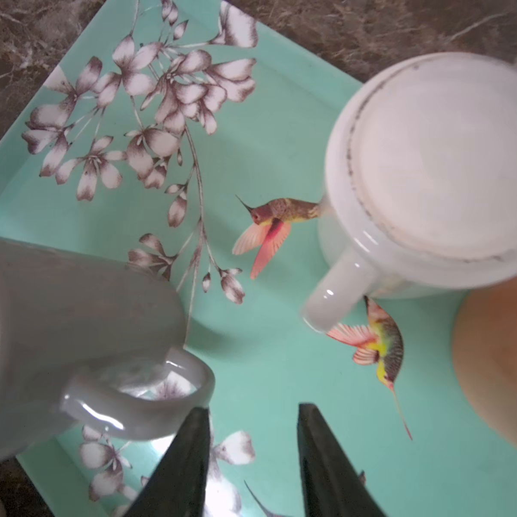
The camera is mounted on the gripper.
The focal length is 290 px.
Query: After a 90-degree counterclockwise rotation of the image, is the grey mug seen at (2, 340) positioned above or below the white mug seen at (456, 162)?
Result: below
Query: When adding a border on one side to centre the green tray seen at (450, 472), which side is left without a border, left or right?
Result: left
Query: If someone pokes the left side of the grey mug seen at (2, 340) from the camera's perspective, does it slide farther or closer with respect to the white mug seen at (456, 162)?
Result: closer
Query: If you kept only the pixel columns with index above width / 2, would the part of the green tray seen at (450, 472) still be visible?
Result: yes
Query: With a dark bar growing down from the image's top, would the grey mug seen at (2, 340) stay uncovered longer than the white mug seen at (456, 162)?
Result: yes
